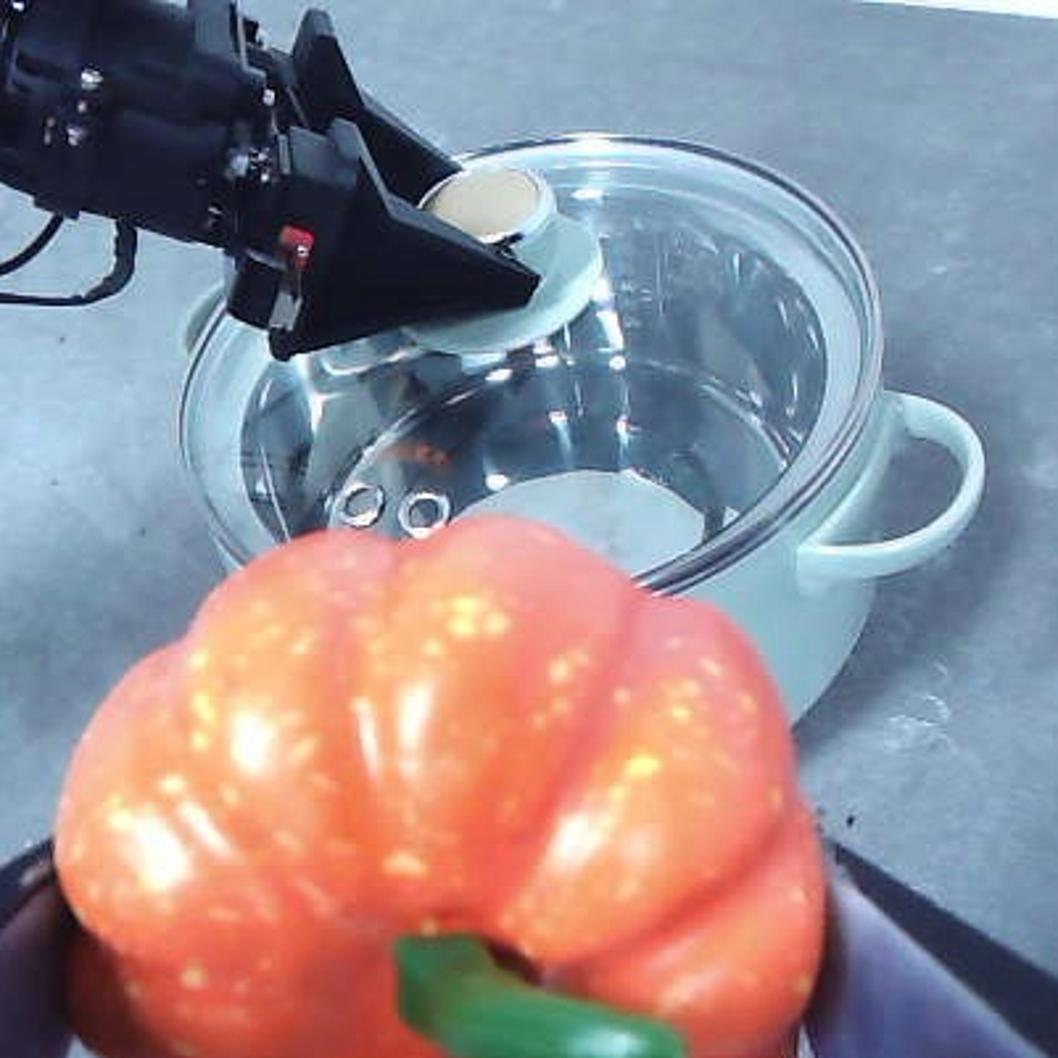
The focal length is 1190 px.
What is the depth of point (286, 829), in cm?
9.1
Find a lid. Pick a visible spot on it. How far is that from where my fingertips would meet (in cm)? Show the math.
Where the fingertips would meet: pixel (439, 858), depth: about 13.4 cm
Lid: pixel (679, 383), depth: about 49.9 cm
Forward = object depth - fingertip depth = 49.9 - 13.4 = 36.5 cm
Right of the fingertips: about 10.0 cm
Down from the fingertips: about -12.9 cm
Straight-line distance = sqrt(forward^2 + right^2 + down^2) = sqrt(36.5^2 + 10.0^2 + (-12.9)^2) = 40.0 cm
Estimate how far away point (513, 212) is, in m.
0.360
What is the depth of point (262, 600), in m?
0.101
